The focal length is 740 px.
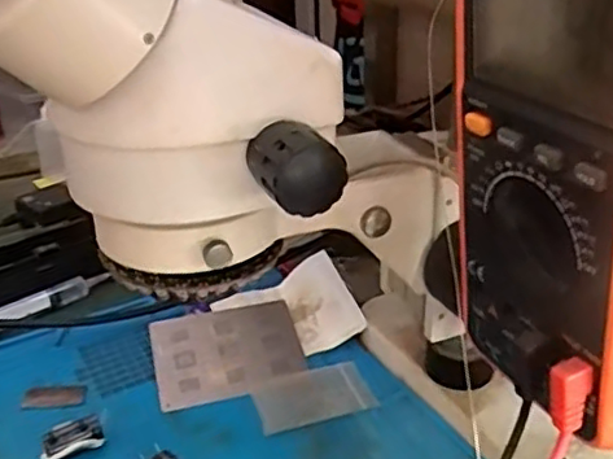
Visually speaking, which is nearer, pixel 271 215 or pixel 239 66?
pixel 239 66

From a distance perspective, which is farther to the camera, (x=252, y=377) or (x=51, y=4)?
(x=252, y=377)

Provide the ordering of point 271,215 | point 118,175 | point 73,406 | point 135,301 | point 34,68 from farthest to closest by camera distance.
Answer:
point 135,301 > point 73,406 > point 271,215 > point 118,175 > point 34,68

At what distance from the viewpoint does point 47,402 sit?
487 mm

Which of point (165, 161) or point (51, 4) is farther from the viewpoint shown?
point (165, 161)

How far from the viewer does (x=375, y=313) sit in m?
0.550

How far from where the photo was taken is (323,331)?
1.741ft

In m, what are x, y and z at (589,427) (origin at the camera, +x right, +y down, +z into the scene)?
(0.097, 0.068, 0.254)

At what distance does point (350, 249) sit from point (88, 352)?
0.230m

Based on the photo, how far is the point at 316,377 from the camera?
1.628 ft

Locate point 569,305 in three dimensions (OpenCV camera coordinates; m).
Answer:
(0.088, 0.025, 0.246)

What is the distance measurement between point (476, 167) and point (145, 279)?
15.6cm

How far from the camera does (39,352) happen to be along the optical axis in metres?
0.536

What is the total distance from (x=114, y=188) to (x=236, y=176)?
50mm

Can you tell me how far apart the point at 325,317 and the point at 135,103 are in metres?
0.297

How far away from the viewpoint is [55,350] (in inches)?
21.06

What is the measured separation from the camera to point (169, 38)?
0.875 feet

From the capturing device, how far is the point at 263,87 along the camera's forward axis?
0.289m

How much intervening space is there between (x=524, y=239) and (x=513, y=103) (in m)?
0.049

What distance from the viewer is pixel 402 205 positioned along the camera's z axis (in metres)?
0.369

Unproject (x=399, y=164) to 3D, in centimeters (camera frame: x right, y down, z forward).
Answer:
(4.8, -3.3, 37.2)

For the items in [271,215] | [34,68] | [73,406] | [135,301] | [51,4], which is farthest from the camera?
[135,301]
